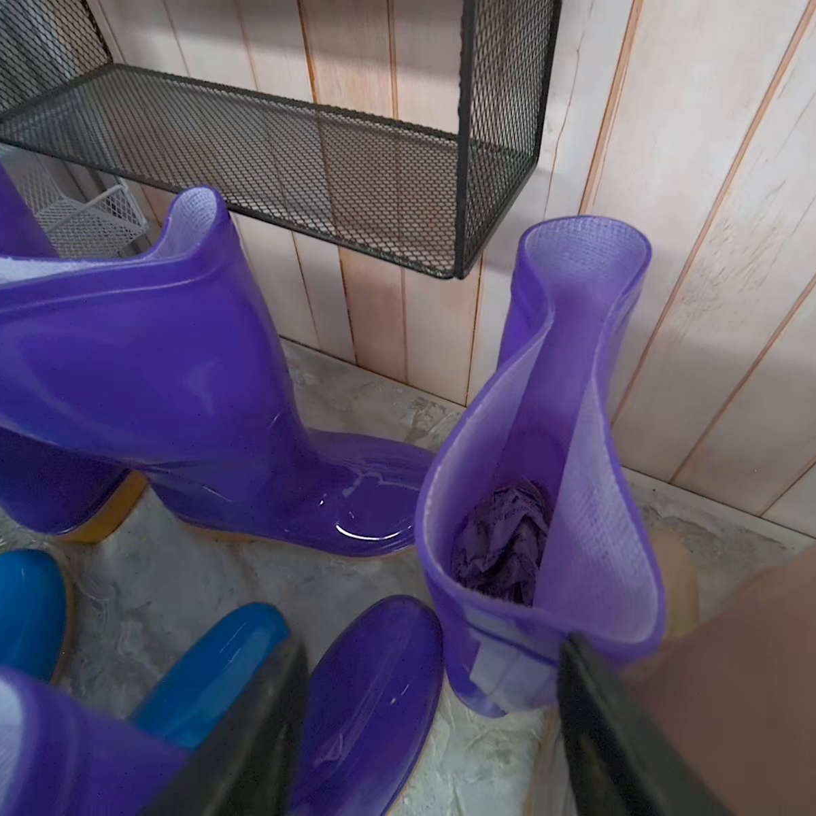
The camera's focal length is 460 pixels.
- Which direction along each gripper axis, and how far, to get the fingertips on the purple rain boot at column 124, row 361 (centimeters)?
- 14.3 cm left; 1.1 cm up; 13.0 cm forward
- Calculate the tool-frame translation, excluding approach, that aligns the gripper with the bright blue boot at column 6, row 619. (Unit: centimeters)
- 29.4 cm left; 17.4 cm down
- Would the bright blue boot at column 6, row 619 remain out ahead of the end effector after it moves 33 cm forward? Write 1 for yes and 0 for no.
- 0
